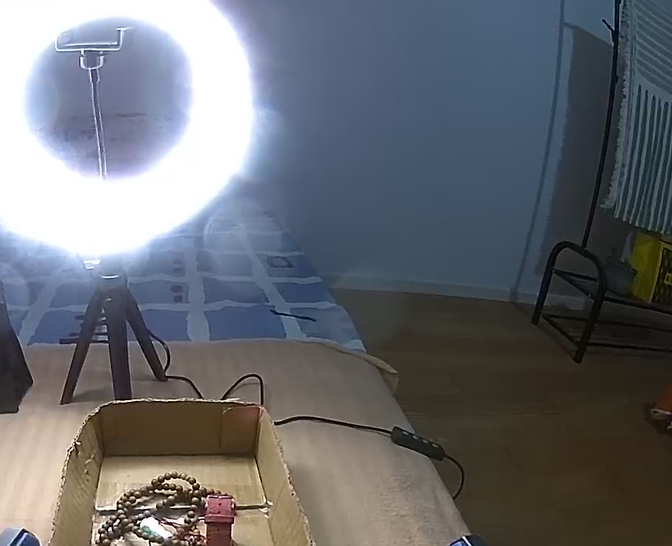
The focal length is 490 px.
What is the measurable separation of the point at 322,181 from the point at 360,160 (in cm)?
16.8

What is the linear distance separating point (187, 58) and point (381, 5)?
153.7 cm

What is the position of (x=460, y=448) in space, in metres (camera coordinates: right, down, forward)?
(0.310, 0.399, 1.079)

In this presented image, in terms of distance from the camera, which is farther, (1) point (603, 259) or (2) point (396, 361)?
(1) point (603, 259)

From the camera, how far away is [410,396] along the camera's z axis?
1269 mm

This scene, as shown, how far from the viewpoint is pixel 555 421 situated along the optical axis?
1.257 m

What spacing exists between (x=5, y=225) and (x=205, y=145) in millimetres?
948

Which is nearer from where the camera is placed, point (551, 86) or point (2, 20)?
point (2, 20)

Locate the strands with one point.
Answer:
(156, 514)

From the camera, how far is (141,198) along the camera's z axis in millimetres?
422

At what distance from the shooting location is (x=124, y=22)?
14.16 inches

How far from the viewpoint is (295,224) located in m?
1.844

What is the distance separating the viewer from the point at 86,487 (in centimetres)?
34.3

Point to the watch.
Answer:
(220, 529)

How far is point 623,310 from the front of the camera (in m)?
2.142

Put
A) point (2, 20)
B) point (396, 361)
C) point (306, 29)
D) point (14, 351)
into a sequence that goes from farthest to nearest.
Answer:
point (306, 29) → point (396, 361) → point (14, 351) → point (2, 20)

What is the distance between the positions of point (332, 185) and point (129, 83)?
81.8cm

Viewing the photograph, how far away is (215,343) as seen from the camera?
673 millimetres

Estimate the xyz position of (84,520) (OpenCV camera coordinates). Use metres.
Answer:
(-0.201, 0.196, 0.315)
